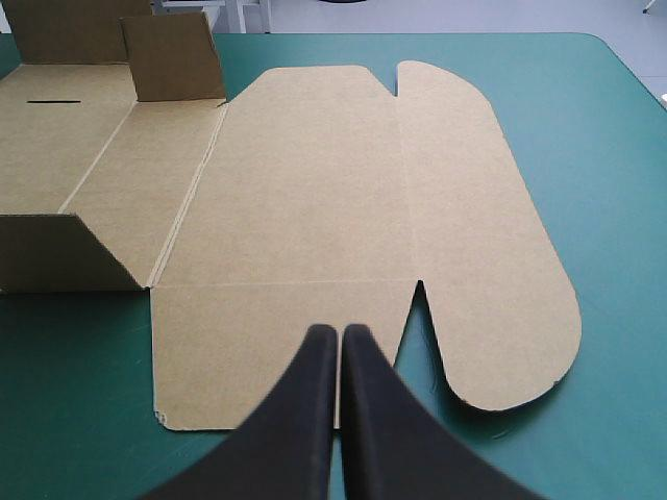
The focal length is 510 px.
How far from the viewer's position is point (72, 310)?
340 mm

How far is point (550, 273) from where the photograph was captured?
0.36 meters

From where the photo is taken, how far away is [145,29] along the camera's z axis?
1.674 feet

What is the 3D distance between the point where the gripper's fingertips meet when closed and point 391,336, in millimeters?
202

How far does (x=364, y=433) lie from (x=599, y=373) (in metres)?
0.28

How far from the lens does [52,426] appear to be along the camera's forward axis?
0.917 feet

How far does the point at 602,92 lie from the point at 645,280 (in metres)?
0.29

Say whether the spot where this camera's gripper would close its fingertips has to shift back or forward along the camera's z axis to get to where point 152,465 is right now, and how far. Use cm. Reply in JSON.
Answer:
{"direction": "forward", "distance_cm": 14.0}

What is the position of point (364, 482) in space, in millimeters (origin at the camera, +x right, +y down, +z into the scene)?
(4, 31, 63)

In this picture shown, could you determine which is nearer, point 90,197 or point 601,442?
point 601,442

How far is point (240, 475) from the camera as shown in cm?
6.4

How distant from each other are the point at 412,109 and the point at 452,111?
0.04 m

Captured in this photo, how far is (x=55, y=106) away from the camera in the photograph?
0.55 meters

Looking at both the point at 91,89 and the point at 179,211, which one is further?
the point at 91,89

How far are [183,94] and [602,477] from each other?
497mm

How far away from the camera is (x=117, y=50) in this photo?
2.021ft

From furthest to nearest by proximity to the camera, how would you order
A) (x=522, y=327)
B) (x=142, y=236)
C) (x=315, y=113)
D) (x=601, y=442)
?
1. (x=315, y=113)
2. (x=142, y=236)
3. (x=522, y=327)
4. (x=601, y=442)

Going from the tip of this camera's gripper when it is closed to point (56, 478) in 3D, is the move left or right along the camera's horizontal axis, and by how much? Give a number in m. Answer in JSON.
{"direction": "left", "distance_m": 0.138}

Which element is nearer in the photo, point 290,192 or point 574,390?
point 574,390

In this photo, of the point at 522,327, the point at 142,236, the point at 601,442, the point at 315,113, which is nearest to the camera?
the point at 601,442

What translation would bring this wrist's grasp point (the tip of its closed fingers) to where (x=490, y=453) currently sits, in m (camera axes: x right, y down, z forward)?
(0.080, 0.085, 0.144)

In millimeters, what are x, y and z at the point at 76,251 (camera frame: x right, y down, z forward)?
(-154, 16, 312)

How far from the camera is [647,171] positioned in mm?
458

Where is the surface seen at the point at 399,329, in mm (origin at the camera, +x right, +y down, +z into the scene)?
(42, 65, 322)

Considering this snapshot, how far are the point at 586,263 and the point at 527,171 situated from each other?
11.4 centimetres

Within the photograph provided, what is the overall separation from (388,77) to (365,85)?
0.04 m

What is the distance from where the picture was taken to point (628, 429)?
0.908 feet
